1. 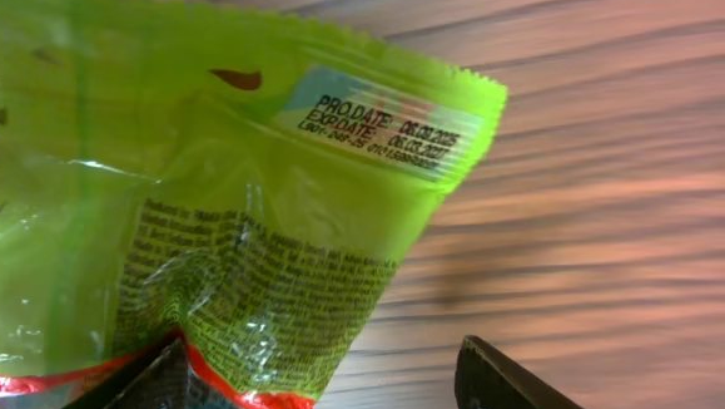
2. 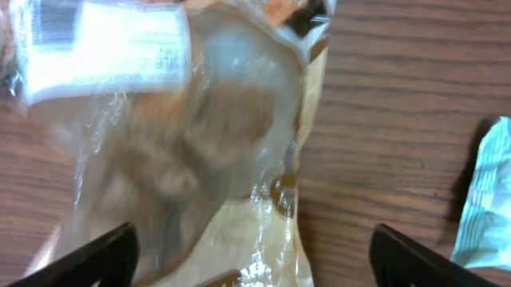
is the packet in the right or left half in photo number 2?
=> right
